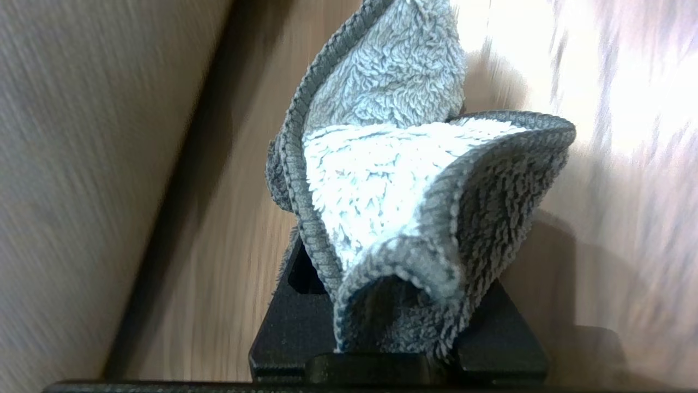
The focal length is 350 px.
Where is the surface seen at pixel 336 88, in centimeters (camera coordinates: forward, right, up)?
(11.3, -0.4, 3.6)

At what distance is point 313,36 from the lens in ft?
0.66

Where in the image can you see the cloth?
[392,191]

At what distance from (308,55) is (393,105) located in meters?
0.11

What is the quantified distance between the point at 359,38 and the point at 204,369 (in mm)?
225

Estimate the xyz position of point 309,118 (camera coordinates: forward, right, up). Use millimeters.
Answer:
(110, -12, 26)

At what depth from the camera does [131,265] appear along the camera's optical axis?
0.24m

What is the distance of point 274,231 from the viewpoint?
0.21 meters

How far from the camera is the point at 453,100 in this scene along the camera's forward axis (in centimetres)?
11.3

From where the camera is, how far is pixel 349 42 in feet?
0.38

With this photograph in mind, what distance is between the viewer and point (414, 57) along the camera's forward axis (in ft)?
0.37

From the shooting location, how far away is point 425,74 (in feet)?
0.37

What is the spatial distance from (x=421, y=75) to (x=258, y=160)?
134 mm

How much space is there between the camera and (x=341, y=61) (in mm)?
116
